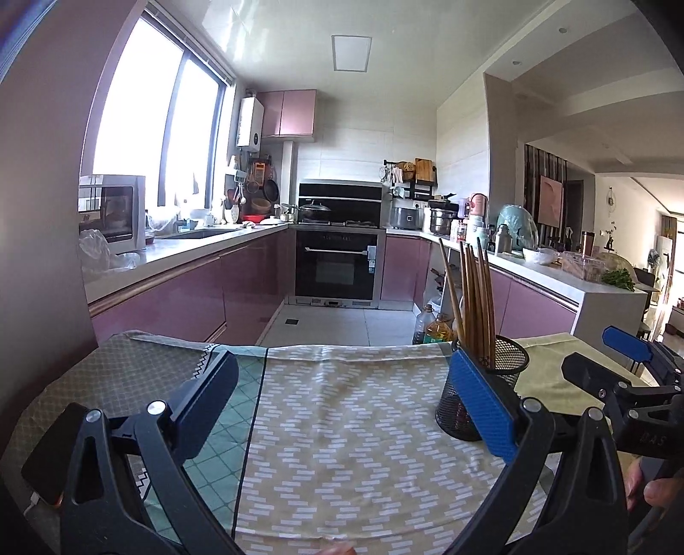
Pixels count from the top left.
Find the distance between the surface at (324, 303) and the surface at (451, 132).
About 2137mm
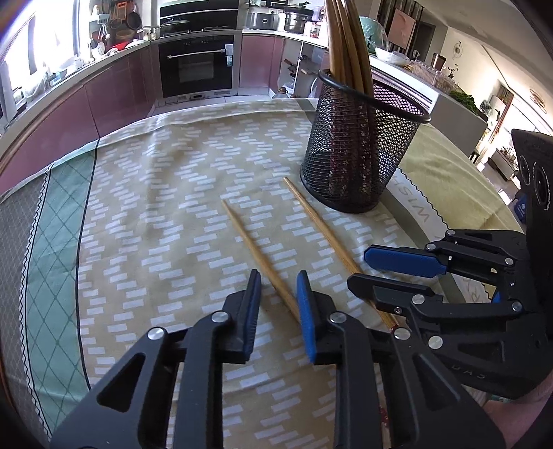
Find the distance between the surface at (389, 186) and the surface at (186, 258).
About 200mm
